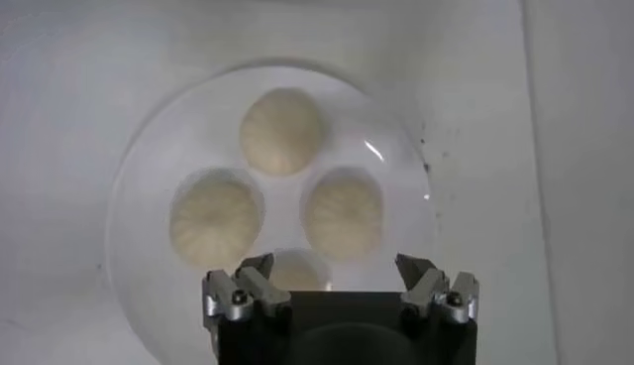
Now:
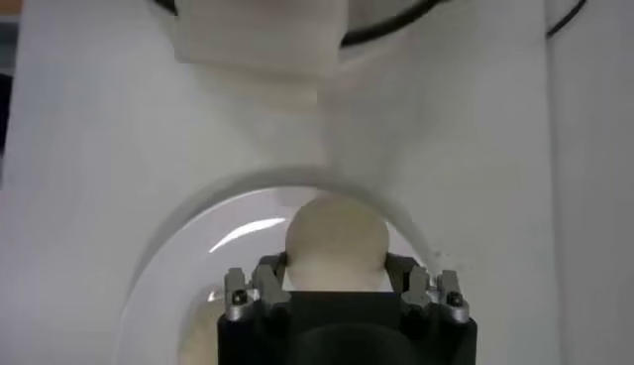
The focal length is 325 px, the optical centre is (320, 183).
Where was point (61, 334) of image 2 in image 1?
[45, 230]
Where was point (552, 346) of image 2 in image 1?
[566, 225]
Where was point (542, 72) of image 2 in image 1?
out of view
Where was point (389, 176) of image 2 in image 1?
[386, 54]
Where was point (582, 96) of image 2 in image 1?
out of view
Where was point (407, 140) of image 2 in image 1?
[403, 17]
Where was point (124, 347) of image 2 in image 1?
[113, 235]
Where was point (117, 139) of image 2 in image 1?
[88, 21]
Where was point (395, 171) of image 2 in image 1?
[392, 49]
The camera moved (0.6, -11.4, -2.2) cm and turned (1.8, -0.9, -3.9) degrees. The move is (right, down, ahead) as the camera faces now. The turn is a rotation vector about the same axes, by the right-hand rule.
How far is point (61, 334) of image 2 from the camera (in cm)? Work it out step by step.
Match in image 1: (45, 230)
Lens distortion: small
Without the rotation = (45, 230) rotated by (-1.8, 0.9, 3.9) degrees = (50, 221)
Disparity in y = 221 - 334 = -113 px
Pixels from centre = 221 - 183 = 38 px
Depth = (focal length · move down - pixels from centre · move ahead) / disparity = (325 · (-11.4) - 38 · (-2.2)) / (-113) = (-3705 - (-83.6)) / (-113) = -3621.4 / (-113) = 32.0 cm
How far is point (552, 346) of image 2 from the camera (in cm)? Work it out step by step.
Match in image 1: (566, 225)
Lens distortion: small
Without the rotation = (566, 225) rotated by (-1.8, 0.9, 3.9) degrees = (572, 253)
Disparity in y = 253 - 346 = -93 px
Pixels from centre = 253 - 183 = 70 px
Depth = (focal length · move down - pixels from centre · move ahead) / disparity = (325 · (-11.4) - 70 · (-2.2)) / (-93) = (-3705 - (-154)) / (-93) = -3551 / (-93) = 38.2 cm
